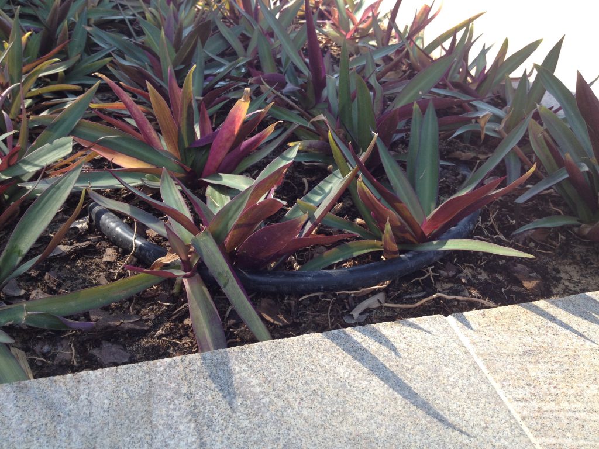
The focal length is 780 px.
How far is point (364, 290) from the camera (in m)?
1.045
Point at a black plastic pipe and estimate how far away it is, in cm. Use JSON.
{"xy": [289, 277], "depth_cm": 102.4}
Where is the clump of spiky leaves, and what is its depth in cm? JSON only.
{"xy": [220, 241], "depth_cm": 99.0}
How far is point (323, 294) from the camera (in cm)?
104.7
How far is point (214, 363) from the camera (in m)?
0.903
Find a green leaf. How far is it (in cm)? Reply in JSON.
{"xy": [118, 143], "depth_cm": 116.4}
